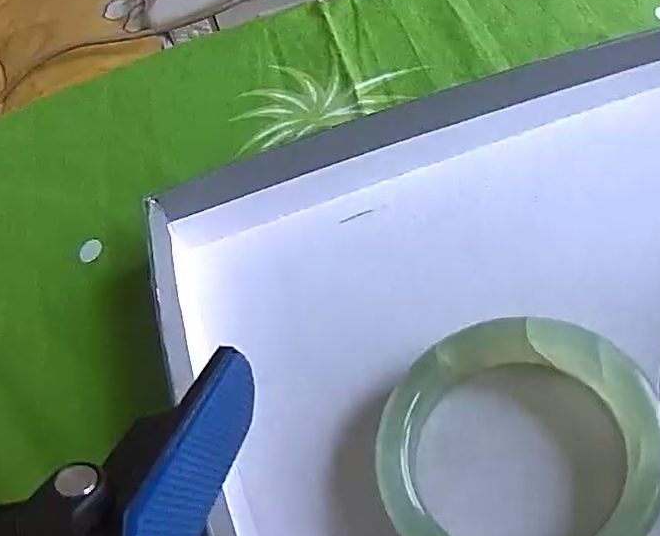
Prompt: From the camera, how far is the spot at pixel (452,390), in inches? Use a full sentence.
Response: Seen from the camera, the spot at pixel (452,390) lies at a depth of 6.9in.

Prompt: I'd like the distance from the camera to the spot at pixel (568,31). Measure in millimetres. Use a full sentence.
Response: The spot at pixel (568,31) lies at roughly 243mm from the camera.

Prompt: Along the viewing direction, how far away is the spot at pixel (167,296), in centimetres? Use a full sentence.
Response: The distance from the camera to the spot at pixel (167,296) is 18.1cm.

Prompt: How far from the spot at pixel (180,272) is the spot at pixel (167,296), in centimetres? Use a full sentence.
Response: The spot at pixel (167,296) and the spot at pixel (180,272) are 2.5cm apart.

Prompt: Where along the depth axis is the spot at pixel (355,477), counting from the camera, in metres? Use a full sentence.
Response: The spot at pixel (355,477) is at a depth of 0.171m.

